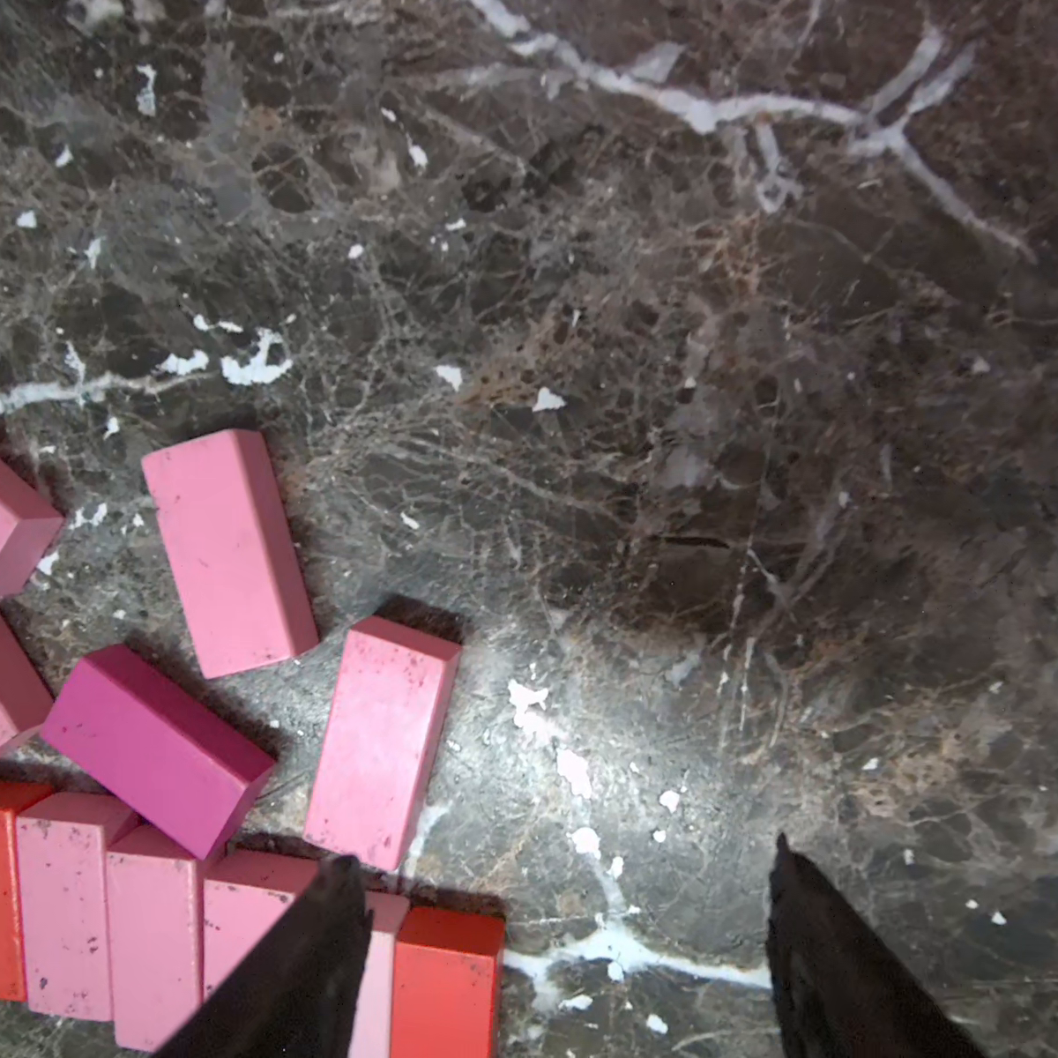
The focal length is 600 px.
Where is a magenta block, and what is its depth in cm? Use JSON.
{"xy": [126, 725], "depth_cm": 17.2}
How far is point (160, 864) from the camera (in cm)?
17.6
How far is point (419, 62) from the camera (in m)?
0.159
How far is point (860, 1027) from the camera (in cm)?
6.5
